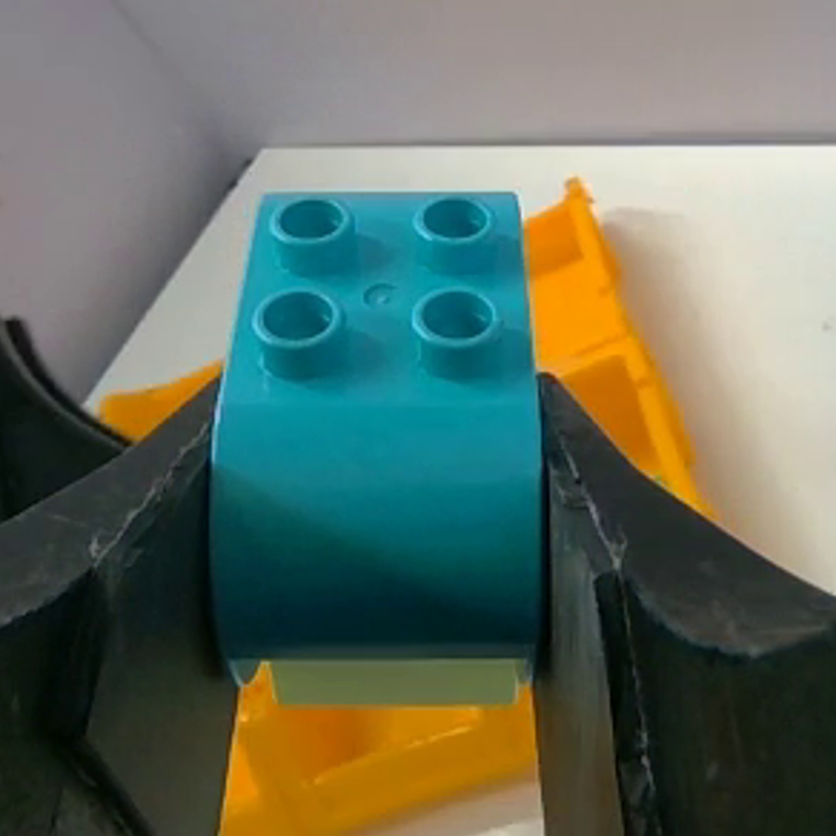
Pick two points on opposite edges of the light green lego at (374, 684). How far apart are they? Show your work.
Real size ≈ 2.6 cm
Edge pixels: (273, 684), (525, 684)
Size in pixels = 525 - 273 = 252 px
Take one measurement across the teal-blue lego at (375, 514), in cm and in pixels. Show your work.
Real size ≈ 6.0 cm
Edge pixels: (375, 193), (375, 705)
Size in pixels = 705 - 193 = 512 px
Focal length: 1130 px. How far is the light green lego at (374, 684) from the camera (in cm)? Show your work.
Distance = focal length × real size / size in pixels = 1130 × 2.6 / 252 = 11.7 cm
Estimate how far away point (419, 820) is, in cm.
55.5
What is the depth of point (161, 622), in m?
0.095
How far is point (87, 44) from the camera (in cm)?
96.2
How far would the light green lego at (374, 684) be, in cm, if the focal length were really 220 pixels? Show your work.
Distance = focal length × real size / size in pixels = 220 × 2.6 / 252 = 2.3 cm
